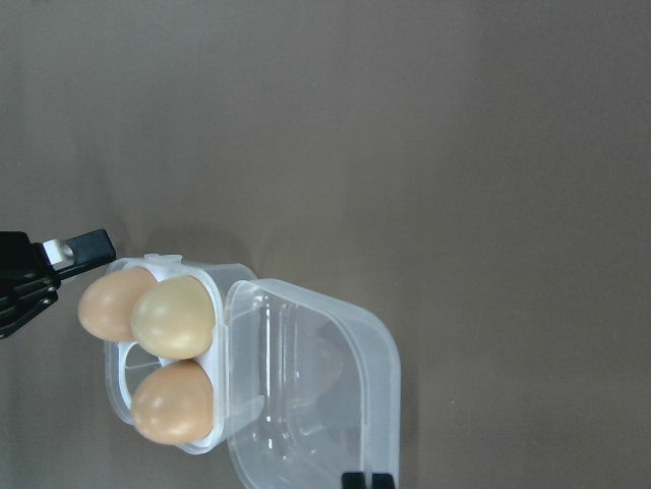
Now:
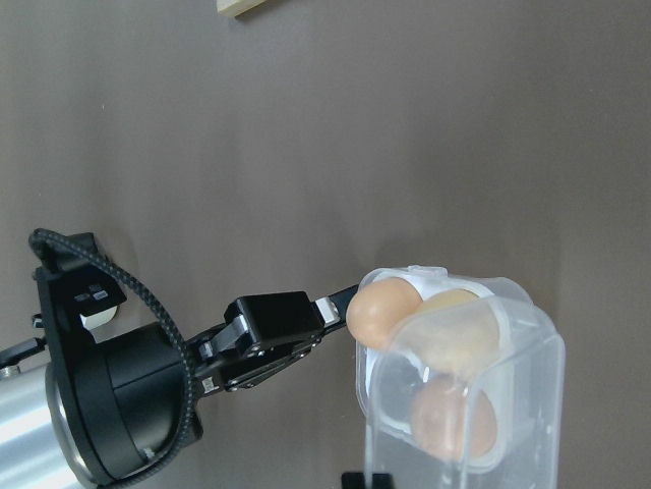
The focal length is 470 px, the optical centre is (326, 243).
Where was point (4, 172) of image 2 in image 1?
out of view
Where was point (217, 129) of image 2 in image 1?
[18, 105]
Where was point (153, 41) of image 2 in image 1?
out of view
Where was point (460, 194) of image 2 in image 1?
[213, 179]
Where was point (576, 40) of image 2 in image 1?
[297, 24]
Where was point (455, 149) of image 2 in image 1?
[208, 132]
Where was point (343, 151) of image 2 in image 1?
[121, 131]
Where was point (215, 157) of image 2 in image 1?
[17, 135]
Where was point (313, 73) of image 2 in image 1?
[96, 48]
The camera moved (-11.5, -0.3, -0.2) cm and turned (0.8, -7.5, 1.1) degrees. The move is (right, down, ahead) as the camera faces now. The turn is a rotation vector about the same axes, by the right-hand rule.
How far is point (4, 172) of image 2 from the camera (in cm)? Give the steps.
In image 1: out of view, so can't triangulate
Depth by eye ~ 93.4 cm
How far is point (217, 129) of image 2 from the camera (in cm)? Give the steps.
In image 1: (18, 105)
Lens distortion: small
With the camera's turn undone = (18, 105) rotated by (-0.8, 7.5, -1.1) degrees = (98, 127)
Disparity in x = 98 - 217 = -119 px
Pixels from centre = 98 - 326 = -228 px
Depth = (focal length * move right - pixels from centre * move ahead) / disparity = (470 * (-11.5) - (-228) * (-0.2)) / (-119) = (-5405 - 45.6) / (-119) = -5450.6 / (-119) = 45.8 cm
